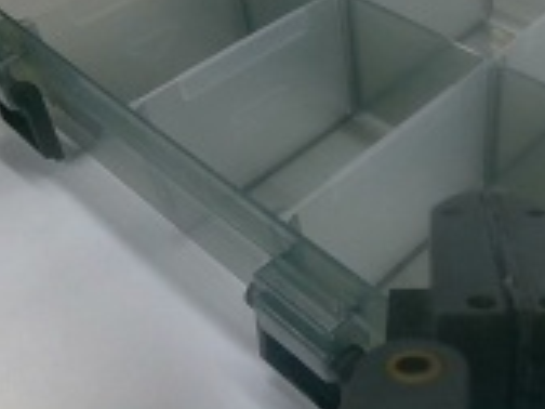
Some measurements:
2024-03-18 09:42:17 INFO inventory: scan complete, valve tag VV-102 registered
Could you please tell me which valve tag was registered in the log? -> VV-102
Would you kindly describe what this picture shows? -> A translucent plastic box with divided compartments and dark latches sits on a pale surface, with part of a dark gripper visible at the lower right.
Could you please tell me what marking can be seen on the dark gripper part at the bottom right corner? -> It has a round hole edged with a brass-coloured ring.
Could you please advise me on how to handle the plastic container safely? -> Keep it level and support it from underneath so that nothing tips or spills out.
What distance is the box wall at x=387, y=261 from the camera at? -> about 6.2in
